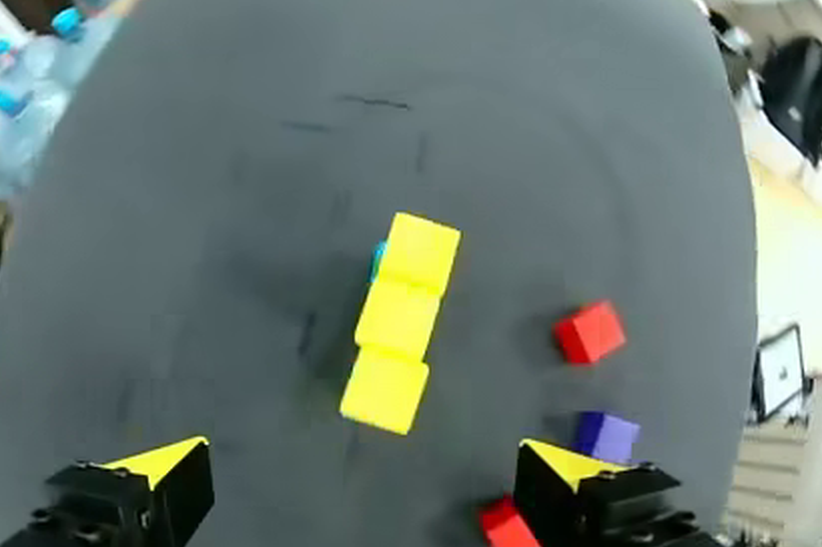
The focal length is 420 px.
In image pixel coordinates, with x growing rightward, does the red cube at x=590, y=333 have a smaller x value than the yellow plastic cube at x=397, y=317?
no
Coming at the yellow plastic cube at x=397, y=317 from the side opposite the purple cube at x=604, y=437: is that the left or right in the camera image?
left
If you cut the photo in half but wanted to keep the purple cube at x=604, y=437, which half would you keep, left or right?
right
